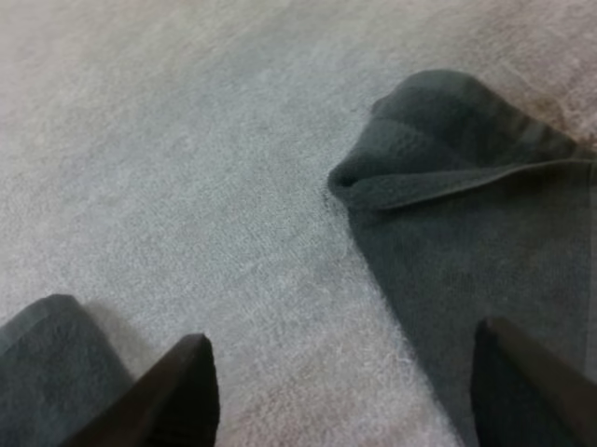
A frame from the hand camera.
**Do you think the point at (x=84, y=20) or the point at (x=331, y=322) is closer to the camera?**
The point at (x=331, y=322).

**What's the camera's distance to the point at (x=510, y=297)?**
34 cm.

**How much distance separates the camera from the point at (x=198, y=127)?**
42 cm.

